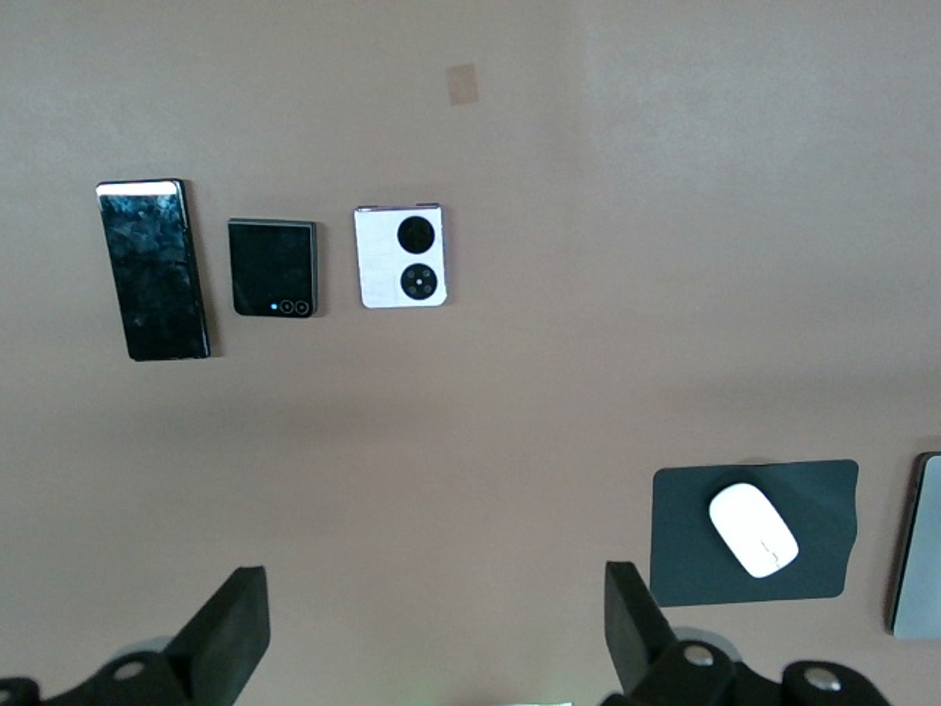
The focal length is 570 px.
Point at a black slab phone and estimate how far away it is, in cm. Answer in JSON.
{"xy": [144, 216], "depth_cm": 48.3}
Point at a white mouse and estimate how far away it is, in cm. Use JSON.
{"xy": [746, 521], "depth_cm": 55.1}
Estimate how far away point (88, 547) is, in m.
0.575
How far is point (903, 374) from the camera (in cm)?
53.4
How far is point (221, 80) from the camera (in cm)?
46.3
